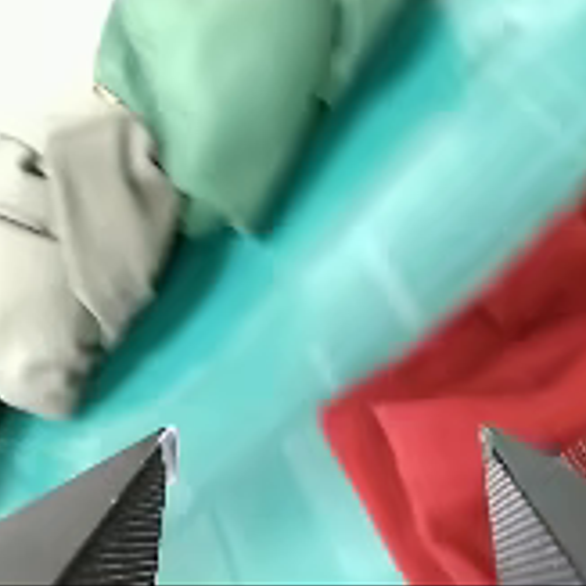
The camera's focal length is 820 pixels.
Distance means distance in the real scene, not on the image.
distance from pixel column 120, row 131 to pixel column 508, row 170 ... 8 in
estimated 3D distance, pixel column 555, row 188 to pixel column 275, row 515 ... 8 in
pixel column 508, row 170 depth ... 15 in
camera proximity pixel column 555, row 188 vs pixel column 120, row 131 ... pixel column 555, row 188
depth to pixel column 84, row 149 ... 17 in
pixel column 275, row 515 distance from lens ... 15 in
